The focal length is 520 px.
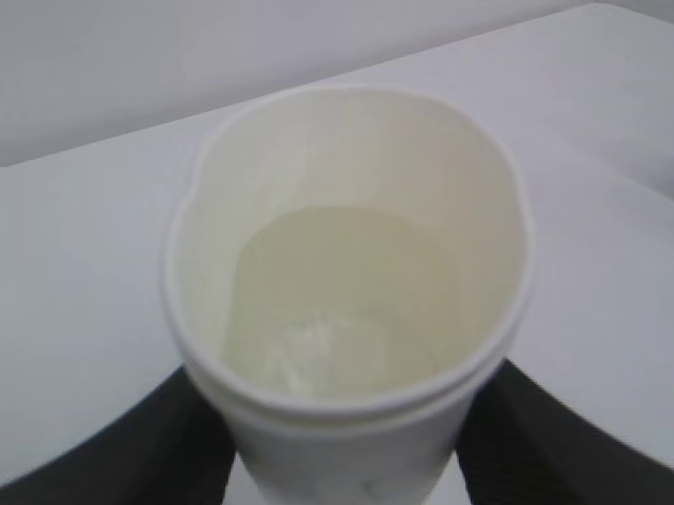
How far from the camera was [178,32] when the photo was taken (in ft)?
1.24

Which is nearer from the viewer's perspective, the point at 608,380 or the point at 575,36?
the point at 608,380

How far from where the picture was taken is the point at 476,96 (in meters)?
0.47

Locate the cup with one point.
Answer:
(348,264)

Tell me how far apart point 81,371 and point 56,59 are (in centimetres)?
21.9

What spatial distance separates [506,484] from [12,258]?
27.7 centimetres

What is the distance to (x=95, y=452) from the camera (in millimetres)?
72

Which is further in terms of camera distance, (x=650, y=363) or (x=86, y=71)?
(x=86, y=71)

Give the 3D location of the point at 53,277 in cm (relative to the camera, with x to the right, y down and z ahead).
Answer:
(-14.6, 2.2, 26.8)

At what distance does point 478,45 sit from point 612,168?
0.24 m

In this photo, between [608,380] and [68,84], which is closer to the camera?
[608,380]

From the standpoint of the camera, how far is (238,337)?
13.7cm

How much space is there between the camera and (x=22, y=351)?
23.3 cm

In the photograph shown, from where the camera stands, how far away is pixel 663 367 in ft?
0.82

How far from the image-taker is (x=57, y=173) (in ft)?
1.10

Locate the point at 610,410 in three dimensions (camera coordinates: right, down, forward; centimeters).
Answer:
(12.1, 7.8, 23.1)

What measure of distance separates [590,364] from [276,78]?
0.34 m

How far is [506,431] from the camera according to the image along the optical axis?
0.277 feet
